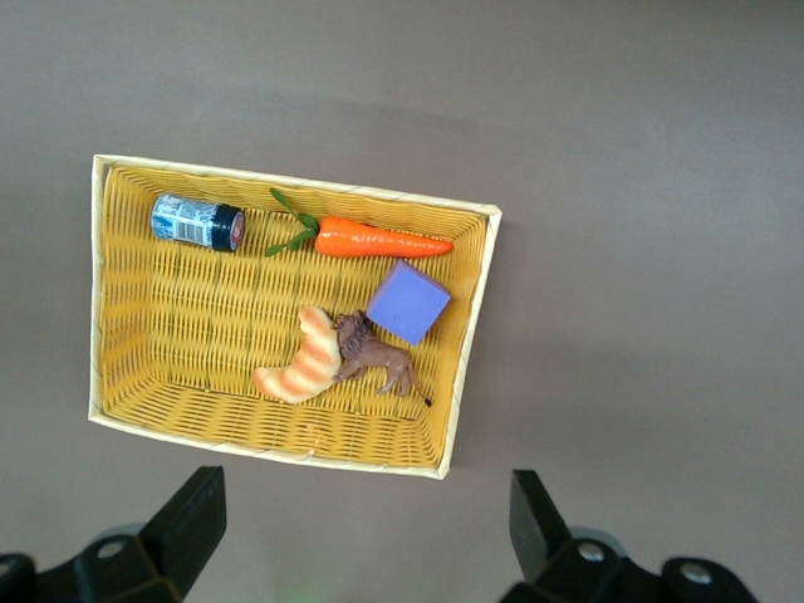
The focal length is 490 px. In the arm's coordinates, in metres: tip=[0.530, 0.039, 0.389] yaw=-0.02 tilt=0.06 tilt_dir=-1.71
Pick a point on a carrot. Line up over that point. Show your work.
Carrot: at (342, 238)
Going straight down, the gripper lands at: (393, 304)
Offset right in the image ≈ -0.052 m
Offset up in the image ≈ 0.065 m
Image right, in the arm's axes = (cos(yaw), sin(yaw)) = (cos(-0.02), sin(-0.02)) = (1.000, -0.020)
Image up, in the arm's axes = (-sin(yaw), cos(yaw)) = (0.020, 1.000)
Move = offset right × image right + offset up × image up = -0.052 × (1.000, -0.020) + 0.065 × (0.020, 1.000) = (-0.051, 0.066) m
Target = tip + move = (0.530, 0.039) + (-0.051, 0.066) = (0.479, 0.105) m
Length of the move = √((-0.051)² + 0.066²) = 0.083 m
Lined up to begin with (within 0.02 m)? 0.083 ≥ 0.02, so no
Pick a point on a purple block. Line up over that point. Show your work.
Purple block: at (408, 300)
Going straight down, the gripper lands at: (393, 304)
Offset right in the image ≈ 0.015 m
Offset up in the image ≈ 0.003 m
Image right, in the arm's axes = (cos(yaw), sin(yaw)) = (cos(-0.02), sin(-0.02)) = (1.000, -0.020)
Image up, in the arm's axes = (-sin(yaw), cos(yaw)) = (0.020, 1.000)
Move = offset right × image right + offset up × image up = 0.015 × (1.000, -0.020) + 0.003 × (0.020, 1.000) = (0.015, 0.003) m
Target = tip + move = (0.530, 0.039) + (0.015, 0.003) = (0.545, 0.042) m
Length of the move = √(0.015² + 0.003²) = 0.015 m
Lined up to begin with (within 0.02 m)? 0.015 < 0.02, so yes
